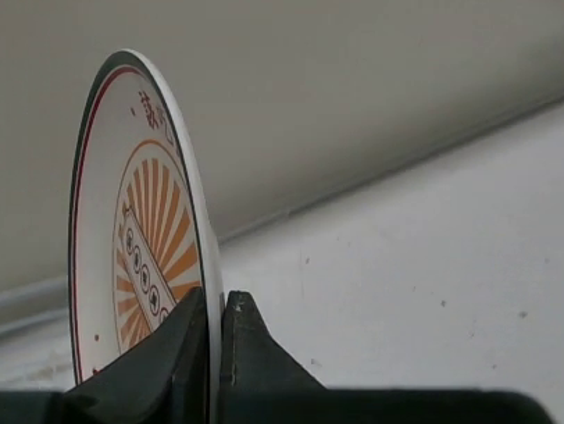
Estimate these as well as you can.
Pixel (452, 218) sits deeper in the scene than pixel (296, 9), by 14.8 cm.
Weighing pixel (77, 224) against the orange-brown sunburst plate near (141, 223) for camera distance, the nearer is the orange-brown sunburst plate near (141, 223).
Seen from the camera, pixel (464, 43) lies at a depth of 61.8 cm.
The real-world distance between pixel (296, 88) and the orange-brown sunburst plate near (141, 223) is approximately 37.0 cm.
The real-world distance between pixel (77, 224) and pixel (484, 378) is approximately 40.5 cm.
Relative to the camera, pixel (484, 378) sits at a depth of 50.3 cm.
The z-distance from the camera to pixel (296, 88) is 54.6 cm.
